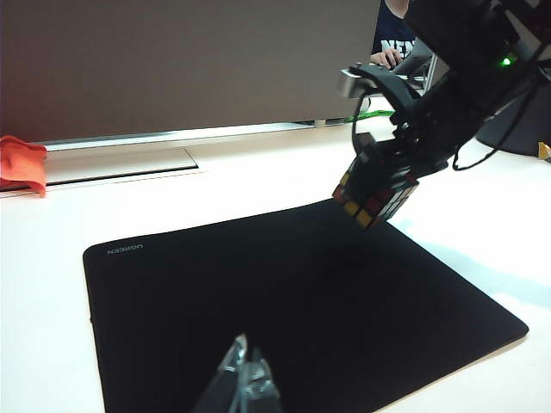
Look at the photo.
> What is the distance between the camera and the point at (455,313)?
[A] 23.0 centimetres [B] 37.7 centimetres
[B] 37.7 centimetres
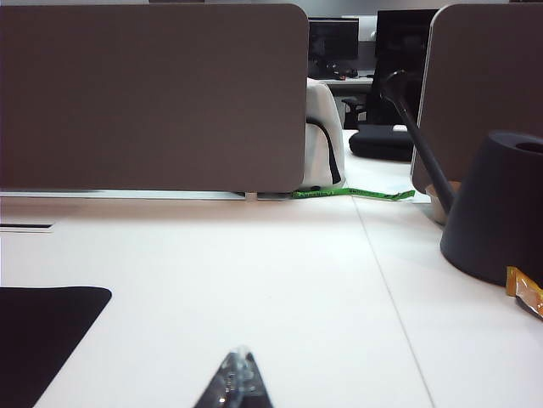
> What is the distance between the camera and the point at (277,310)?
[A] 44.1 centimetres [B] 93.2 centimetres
[A] 44.1 centimetres
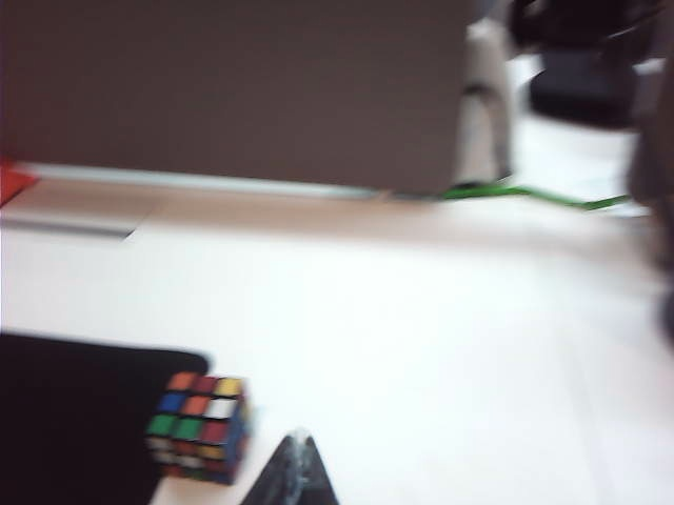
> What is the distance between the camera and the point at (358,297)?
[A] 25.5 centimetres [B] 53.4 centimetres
[B] 53.4 centimetres
